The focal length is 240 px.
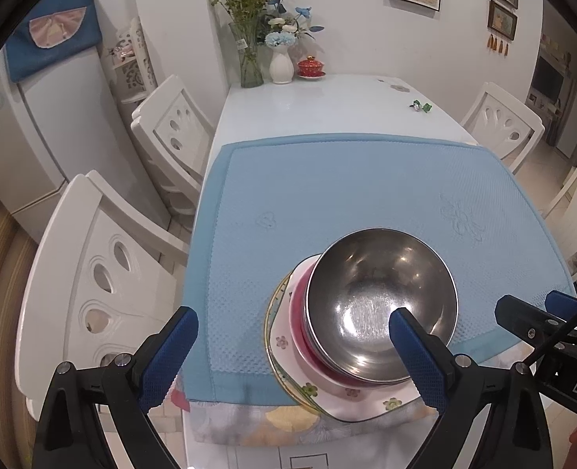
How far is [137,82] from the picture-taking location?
71.6cm

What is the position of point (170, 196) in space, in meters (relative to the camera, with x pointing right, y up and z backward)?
(-0.637, 0.210, -1.192)

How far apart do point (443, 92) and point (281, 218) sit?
1.221 metres

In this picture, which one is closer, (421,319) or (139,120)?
(421,319)

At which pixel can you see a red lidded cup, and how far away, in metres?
[312,67], 0.765 metres

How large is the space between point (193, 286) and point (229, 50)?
872 mm

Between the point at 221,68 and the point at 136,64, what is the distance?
39.9 cm

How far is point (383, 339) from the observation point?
0.548 ft

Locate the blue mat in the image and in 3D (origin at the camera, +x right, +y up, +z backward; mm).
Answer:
[333, 199], at (73, 57, -385)

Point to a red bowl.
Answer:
[298, 313]

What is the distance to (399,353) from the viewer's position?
0.305ft

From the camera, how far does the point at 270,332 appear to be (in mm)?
218

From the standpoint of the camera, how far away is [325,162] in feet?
1.458

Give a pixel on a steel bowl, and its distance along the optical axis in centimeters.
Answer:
(380, 301), 18.4 centimeters

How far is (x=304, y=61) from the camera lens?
768 mm

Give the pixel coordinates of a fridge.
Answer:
[30,136]

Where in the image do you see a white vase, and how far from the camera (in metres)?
(281,67), 0.745 metres

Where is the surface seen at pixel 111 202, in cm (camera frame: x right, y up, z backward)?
(-28.6, 5.4, -31.1)

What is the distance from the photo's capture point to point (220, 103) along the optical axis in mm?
766

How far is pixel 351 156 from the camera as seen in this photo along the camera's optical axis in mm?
454

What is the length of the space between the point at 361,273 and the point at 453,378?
13.1 centimetres

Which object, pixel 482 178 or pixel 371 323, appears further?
pixel 482 178
